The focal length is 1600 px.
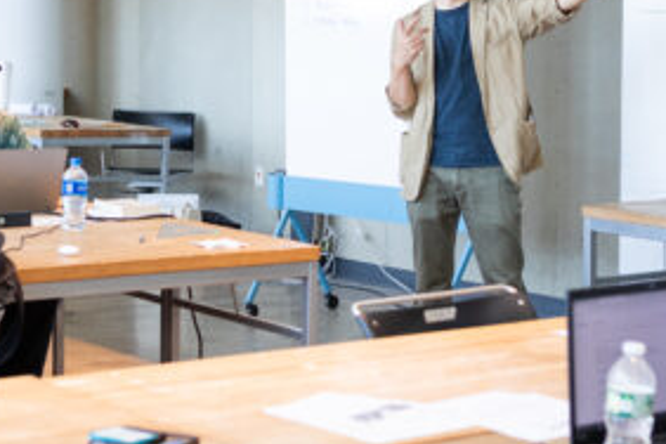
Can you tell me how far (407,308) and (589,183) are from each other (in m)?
4.16

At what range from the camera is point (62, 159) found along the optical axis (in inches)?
206

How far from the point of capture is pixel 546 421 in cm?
278

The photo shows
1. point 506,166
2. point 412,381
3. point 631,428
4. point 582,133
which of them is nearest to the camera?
point 631,428

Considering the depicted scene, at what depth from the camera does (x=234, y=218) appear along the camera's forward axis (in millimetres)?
10091

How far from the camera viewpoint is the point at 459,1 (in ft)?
20.0

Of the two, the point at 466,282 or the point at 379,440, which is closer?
the point at 379,440

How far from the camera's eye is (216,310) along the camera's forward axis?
16.9 feet

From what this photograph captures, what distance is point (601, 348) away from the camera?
8.34 feet

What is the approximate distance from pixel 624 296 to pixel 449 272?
11.8 ft

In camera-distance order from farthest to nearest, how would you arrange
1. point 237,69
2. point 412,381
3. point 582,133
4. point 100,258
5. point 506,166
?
point 237,69 → point 582,133 → point 506,166 → point 100,258 → point 412,381

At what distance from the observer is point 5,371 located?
4.40 meters

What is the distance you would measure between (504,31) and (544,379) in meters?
3.09

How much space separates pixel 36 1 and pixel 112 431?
7988 mm

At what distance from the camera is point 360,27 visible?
756 cm

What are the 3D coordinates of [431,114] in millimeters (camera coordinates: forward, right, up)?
(6057, 369, 406)

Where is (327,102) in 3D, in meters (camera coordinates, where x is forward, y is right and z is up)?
(7.77, -0.03, 0.58)

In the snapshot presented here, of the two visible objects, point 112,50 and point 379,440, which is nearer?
point 379,440

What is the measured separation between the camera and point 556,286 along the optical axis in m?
7.89

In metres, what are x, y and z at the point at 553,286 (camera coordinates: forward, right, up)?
(7.89, 1.07, -0.31)

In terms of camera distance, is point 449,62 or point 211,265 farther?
point 449,62

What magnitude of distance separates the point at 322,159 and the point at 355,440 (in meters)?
5.25

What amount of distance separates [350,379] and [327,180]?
4760mm
